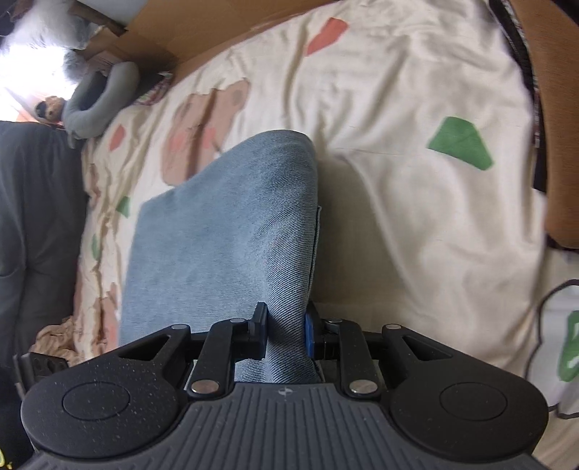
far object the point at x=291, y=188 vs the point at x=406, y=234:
the point at x=406, y=234
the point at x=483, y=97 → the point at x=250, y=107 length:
11.0 inches
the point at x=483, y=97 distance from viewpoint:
6.2 inches
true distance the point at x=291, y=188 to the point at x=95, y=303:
24.2 inches
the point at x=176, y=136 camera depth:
17.0 inches
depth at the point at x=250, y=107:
13.0 inches
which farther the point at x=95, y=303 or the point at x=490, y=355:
the point at x=95, y=303
